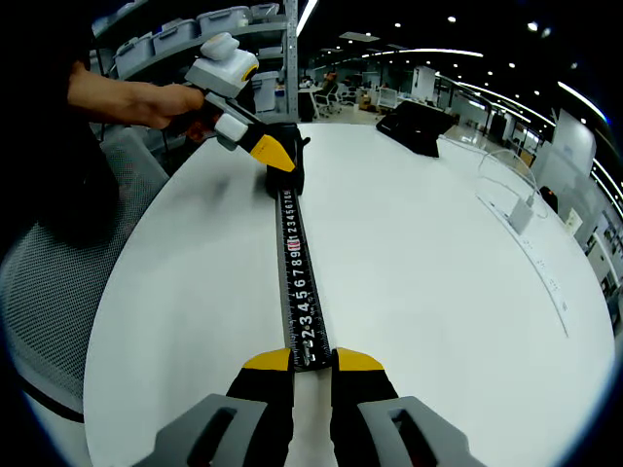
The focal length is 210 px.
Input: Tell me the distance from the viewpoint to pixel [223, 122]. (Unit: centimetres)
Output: 17.5
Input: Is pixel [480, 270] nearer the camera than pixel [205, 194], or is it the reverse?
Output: pixel [480, 270]
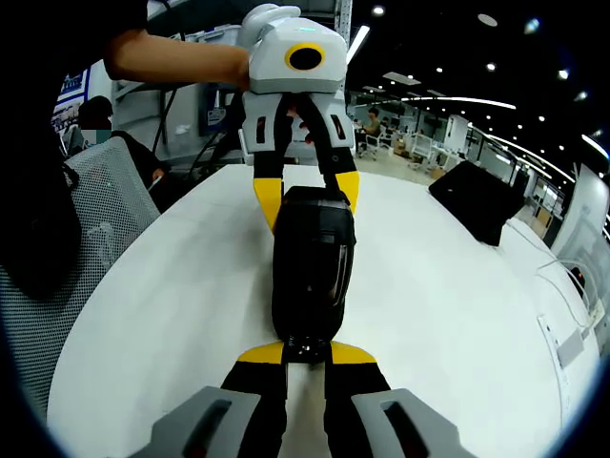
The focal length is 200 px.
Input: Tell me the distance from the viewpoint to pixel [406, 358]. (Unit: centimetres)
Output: 12.1
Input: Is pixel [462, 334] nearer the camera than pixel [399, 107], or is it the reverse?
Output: pixel [462, 334]
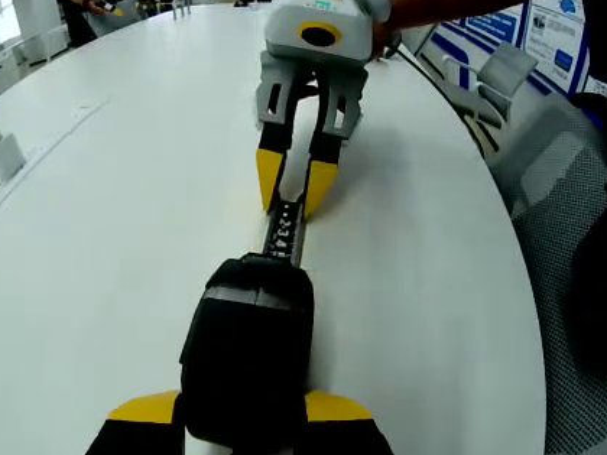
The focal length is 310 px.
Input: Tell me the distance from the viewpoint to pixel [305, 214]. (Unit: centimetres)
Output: 24.4
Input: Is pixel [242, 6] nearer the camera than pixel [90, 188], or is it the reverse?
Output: pixel [90, 188]
